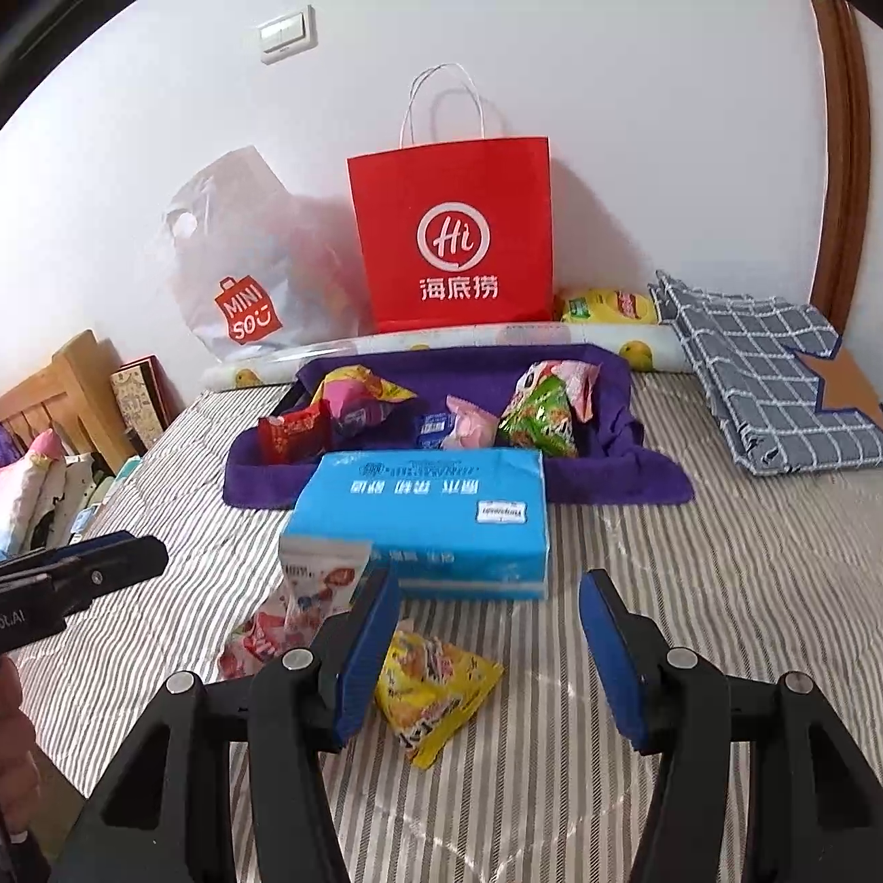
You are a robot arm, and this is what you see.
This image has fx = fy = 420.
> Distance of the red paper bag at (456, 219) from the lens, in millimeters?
408mm
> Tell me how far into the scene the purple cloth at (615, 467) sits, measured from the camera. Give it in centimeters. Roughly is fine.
29cm
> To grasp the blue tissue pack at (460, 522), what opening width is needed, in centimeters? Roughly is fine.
9cm
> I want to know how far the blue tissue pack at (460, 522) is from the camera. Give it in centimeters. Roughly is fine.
22cm
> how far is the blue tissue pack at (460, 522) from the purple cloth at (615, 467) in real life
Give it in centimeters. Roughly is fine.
13cm
